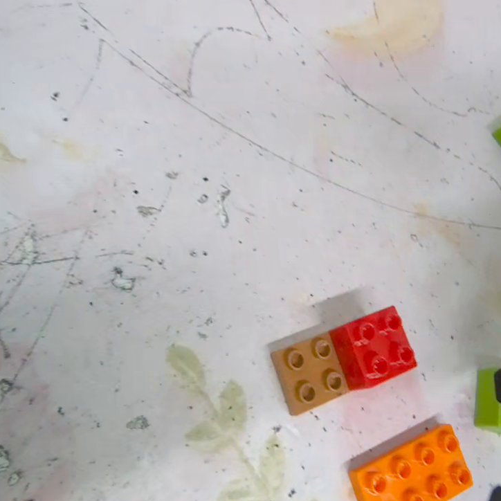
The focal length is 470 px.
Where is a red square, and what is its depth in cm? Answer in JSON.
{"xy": [374, 353], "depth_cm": 23.0}
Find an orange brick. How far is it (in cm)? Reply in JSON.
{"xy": [421, 474], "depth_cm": 24.3}
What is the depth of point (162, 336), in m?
0.231
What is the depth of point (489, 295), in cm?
30.3
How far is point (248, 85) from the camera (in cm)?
28.9
